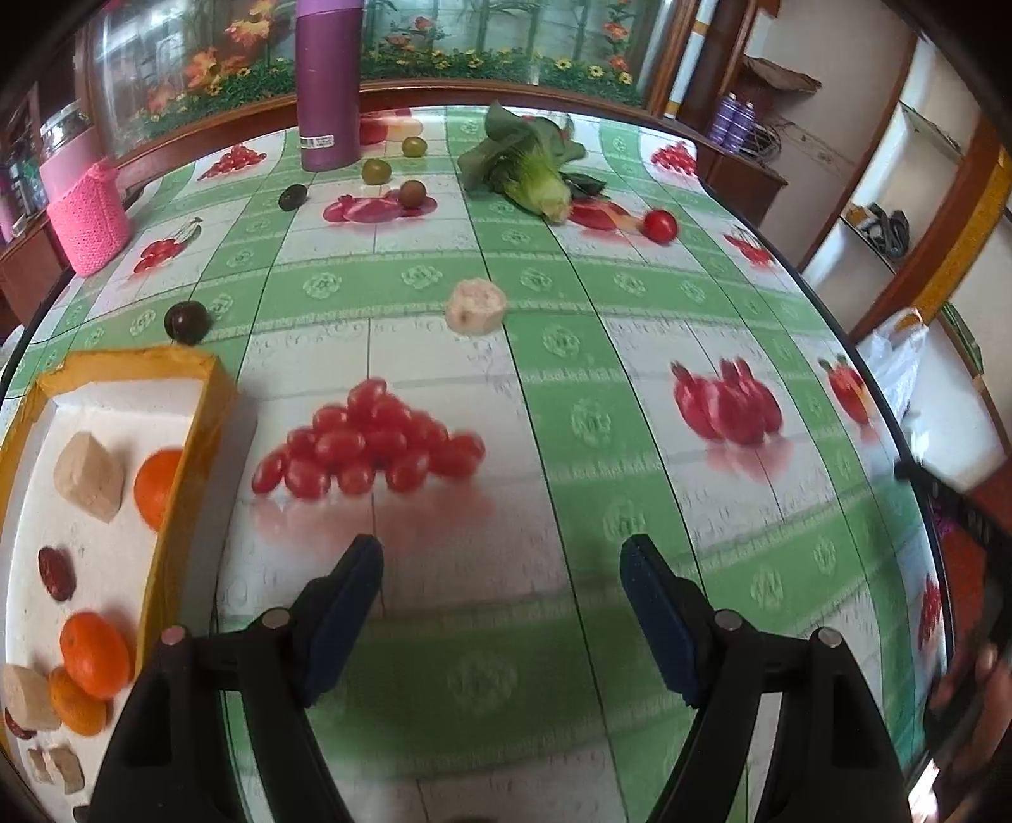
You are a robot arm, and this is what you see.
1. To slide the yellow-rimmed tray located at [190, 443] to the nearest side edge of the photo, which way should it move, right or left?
Left.
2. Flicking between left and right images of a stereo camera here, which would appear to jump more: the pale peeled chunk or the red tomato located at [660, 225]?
The pale peeled chunk.
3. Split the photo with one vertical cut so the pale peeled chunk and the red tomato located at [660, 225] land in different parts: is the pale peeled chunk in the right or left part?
Left.
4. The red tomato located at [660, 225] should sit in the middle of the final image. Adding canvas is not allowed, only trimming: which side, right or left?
Left.
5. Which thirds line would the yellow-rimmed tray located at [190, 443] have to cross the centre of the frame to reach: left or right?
Right.
